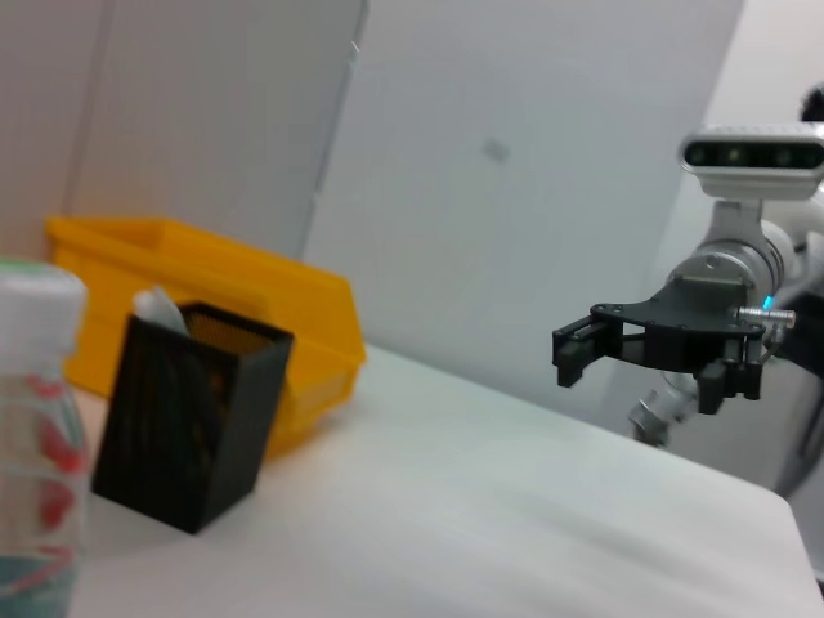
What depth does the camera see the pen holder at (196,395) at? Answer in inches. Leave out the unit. 17.1
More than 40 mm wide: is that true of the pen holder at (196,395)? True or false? True
